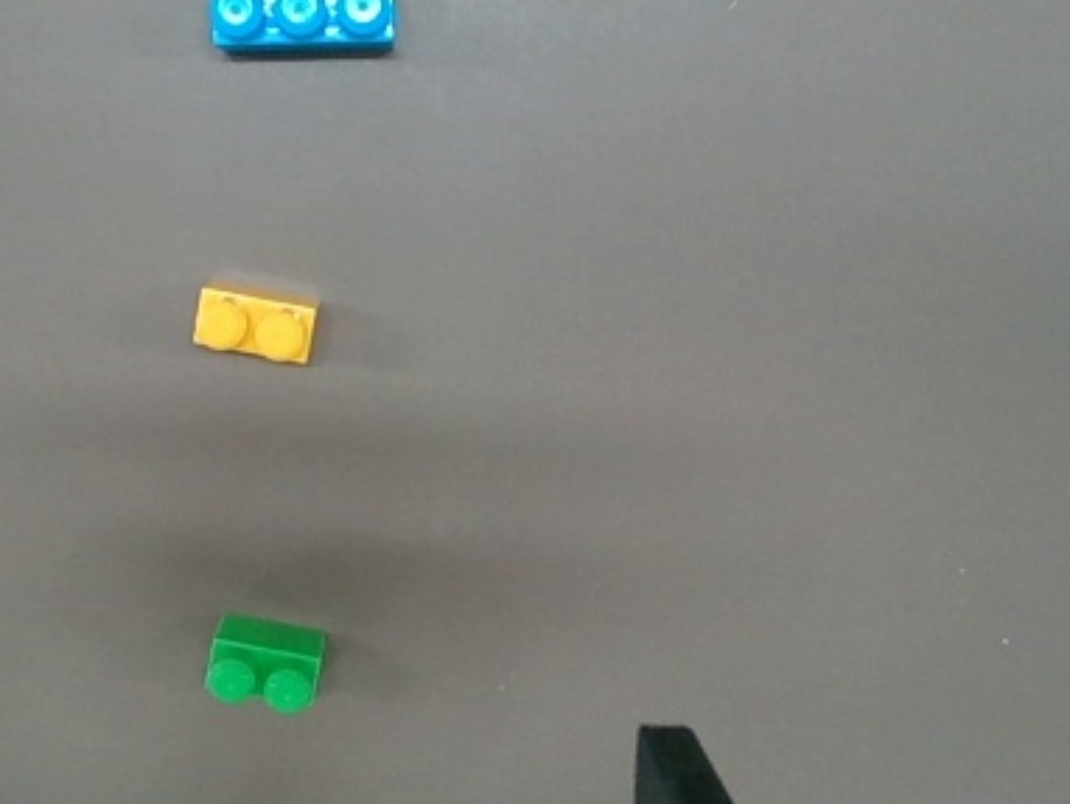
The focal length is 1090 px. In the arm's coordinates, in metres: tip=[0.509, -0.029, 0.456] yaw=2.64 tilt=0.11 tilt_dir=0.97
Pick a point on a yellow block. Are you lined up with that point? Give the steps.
Yellow block: at (233, 323)
Where the gripper would land: (379, 290)
Gap right in the image ~ -0.076 m
Gap up in the image ~ -0.010 m
Image right, in the arm's axes = (cos(yaw), sin(yaw)) = (cos(2.64), sin(2.64)) = (-0.877, 0.481)
Image up, in the arm's axes = (-sin(yaw), cos(yaw)) = (-0.481, -0.877)
Move = gap right * image right + gap up * image up = -0.076 * (-0.877, 0.481) + (-0.010) * (-0.481, -0.877) = (0.071, -0.028) m
New position = tip + move = (0.509, -0.029) + (0.071, -0.028) = (0.580, -0.057) m
Length of the move = sqrt(0.071**2 + (-0.028)**2) = 0.076 m
Lined up (within 0.02 m)? 0.076 >= 0.02, so no
